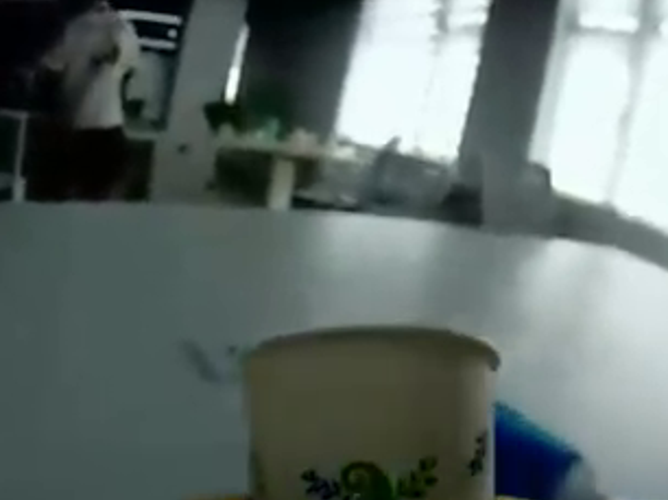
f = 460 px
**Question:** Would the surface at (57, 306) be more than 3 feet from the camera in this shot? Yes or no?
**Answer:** no

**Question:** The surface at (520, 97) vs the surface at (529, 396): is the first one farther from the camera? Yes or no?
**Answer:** yes

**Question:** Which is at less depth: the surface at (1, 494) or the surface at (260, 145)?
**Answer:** the surface at (1, 494)

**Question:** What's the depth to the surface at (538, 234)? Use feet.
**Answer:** approx. 5.1 feet

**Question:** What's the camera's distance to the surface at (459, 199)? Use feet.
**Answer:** approx. 8.4 feet

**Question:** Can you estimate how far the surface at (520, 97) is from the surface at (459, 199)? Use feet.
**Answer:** approx. 3.1 feet

